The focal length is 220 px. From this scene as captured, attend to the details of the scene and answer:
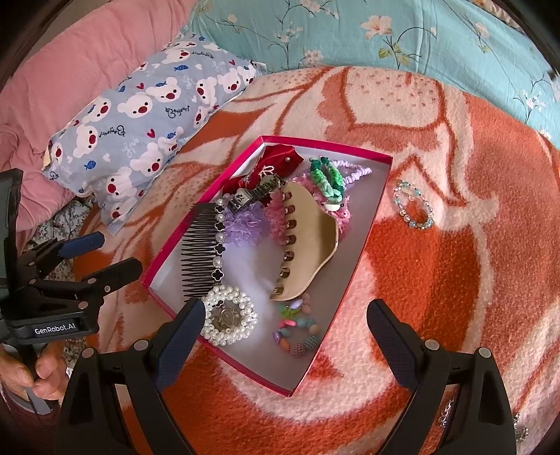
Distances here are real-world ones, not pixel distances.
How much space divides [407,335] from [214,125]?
0.519 meters

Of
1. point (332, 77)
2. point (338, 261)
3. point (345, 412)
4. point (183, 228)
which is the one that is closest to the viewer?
point (345, 412)

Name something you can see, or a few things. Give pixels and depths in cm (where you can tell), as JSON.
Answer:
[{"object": "black comb", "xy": [198, 249], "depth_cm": 21.5}, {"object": "silver chain", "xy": [448, 413]}, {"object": "blue bead bracelet", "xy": [413, 205]}, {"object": "pearl bracelet", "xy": [228, 317]}, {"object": "bear-print pillow", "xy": [147, 119], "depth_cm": 31.2}, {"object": "coloured bead bracelet", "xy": [298, 333]}]

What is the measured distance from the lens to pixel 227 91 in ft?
1.404

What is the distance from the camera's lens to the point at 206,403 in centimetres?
15.2

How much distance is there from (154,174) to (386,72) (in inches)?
20.36

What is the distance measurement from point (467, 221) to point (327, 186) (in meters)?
0.197

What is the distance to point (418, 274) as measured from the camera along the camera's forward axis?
192 mm

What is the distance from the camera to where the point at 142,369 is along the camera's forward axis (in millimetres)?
54

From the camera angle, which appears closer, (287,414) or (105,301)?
(287,414)

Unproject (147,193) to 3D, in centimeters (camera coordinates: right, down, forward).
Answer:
(-28.3, -9.7, 37.5)

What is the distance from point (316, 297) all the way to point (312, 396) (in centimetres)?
9.2

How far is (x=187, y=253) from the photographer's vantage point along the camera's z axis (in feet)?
0.706

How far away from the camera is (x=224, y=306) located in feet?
0.638

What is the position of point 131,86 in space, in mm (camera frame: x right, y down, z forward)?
(-321, -321, 277)

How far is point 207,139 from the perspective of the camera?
41.1cm

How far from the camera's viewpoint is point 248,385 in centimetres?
16.2

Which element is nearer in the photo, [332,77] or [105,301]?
[105,301]
